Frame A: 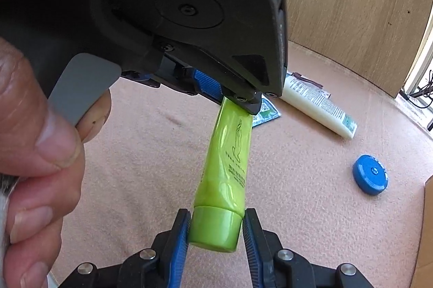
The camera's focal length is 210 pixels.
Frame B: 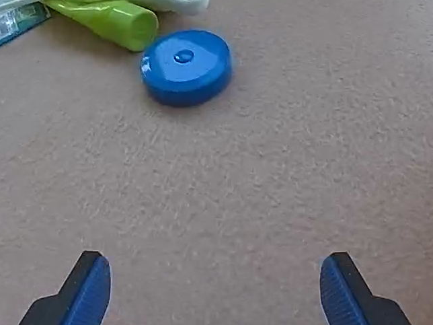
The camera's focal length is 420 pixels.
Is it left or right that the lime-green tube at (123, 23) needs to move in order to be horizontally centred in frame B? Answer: right
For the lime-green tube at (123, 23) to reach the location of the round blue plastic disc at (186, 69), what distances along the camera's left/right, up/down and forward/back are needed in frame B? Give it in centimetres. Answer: 4.0 to the right, 3.3 down, 1.7 back
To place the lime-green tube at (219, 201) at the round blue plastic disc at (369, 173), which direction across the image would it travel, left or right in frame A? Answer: right
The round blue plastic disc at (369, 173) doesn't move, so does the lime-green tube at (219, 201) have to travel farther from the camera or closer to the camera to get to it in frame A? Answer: farther
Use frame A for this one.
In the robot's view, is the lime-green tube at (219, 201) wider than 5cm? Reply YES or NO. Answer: NO.
